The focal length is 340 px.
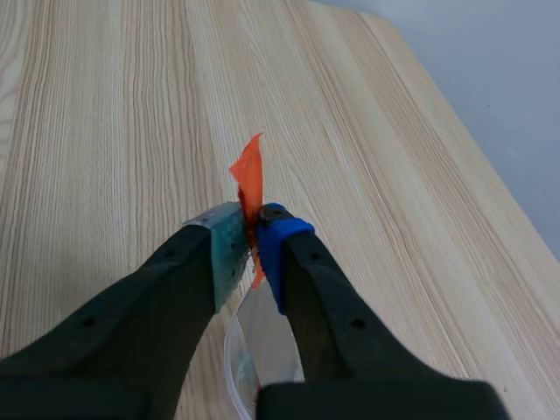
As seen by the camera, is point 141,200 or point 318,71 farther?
point 318,71

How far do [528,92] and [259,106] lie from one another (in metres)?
0.567

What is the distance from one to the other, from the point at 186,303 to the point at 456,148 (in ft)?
1.596

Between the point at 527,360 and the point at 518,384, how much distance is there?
30 millimetres

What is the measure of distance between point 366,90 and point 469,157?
0.173 metres

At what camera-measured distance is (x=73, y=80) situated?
1.086 ft

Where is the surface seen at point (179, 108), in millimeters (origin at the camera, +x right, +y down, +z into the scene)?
(-110, -104, 356)

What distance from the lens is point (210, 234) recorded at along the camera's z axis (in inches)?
3.94

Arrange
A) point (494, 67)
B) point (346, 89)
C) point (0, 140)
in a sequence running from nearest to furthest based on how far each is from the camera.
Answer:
point (0, 140), point (346, 89), point (494, 67)

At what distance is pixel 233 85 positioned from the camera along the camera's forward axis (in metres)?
0.402

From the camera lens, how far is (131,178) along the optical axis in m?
0.294

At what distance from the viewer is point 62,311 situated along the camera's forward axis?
22.3 centimetres

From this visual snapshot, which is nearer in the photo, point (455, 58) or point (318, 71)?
point (318, 71)

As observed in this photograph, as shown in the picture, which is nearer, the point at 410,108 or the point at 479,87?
the point at 410,108

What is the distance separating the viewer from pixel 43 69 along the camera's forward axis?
32.7 cm

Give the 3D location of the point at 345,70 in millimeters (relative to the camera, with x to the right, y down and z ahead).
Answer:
(88, -201, 499)

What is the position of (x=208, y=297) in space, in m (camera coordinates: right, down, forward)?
(-0.023, 0.027, 0.103)

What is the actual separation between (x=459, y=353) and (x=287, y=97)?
0.329m

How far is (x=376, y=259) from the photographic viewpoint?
1.079 feet

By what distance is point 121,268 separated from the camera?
0.822ft

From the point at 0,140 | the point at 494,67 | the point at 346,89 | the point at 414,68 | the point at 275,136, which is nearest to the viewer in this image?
the point at 0,140

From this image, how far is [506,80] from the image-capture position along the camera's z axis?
649 mm

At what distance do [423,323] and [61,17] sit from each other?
49.1 cm
